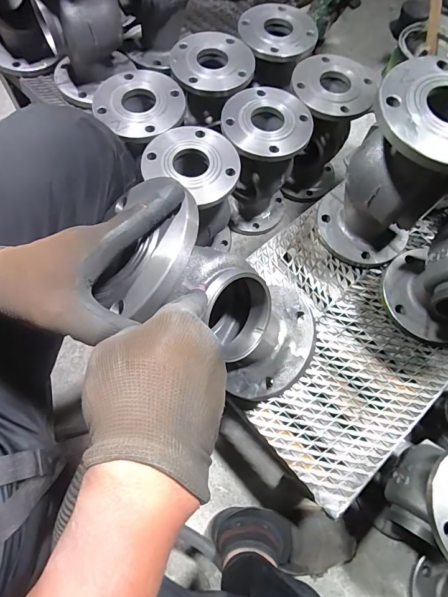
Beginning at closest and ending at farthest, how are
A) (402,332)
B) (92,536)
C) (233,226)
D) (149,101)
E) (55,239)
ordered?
(92,536)
(55,239)
(402,332)
(149,101)
(233,226)

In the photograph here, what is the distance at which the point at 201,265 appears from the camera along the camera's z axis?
363mm

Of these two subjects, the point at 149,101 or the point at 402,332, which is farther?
the point at 149,101

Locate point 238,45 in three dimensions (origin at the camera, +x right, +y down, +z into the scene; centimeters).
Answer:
(3.1, -54.5, 74.6)

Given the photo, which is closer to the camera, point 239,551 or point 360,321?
point 239,551

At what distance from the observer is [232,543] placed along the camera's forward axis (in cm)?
54.6

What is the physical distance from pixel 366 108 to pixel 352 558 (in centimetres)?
87.2

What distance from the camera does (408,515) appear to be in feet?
1.790

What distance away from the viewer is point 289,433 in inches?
21.42

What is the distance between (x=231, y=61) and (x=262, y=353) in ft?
2.029

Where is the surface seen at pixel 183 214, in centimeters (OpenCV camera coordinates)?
(-3.6, -7.4, 30.3)

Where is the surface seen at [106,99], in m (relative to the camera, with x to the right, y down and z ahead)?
(-0.226, -0.383, 0.667)

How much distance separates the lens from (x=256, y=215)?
2.939 ft

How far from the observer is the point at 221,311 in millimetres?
453

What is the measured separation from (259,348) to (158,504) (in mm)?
318

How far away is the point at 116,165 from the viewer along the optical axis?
363 mm

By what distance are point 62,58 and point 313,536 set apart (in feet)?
3.557

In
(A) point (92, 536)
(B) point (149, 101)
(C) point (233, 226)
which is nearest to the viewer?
(A) point (92, 536)

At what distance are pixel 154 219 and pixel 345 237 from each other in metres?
0.466

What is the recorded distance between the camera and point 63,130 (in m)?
0.323

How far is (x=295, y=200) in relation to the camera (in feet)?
3.041

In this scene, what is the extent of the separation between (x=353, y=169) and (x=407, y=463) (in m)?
0.492

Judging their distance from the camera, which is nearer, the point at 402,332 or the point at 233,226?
the point at 402,332
